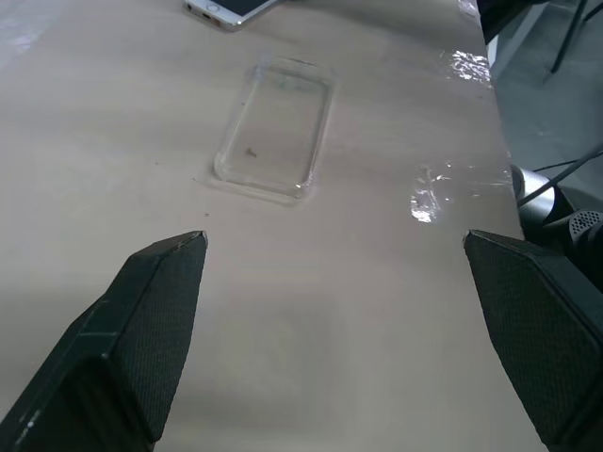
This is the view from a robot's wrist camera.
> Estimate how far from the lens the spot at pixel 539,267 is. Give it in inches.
2.8 in
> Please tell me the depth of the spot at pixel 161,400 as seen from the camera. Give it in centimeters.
7.1 cm
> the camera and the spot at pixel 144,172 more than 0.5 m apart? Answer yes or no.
no
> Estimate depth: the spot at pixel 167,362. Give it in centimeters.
7.4 cm
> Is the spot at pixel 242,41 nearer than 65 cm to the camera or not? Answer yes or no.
yes
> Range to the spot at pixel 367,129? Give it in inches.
10.3 in
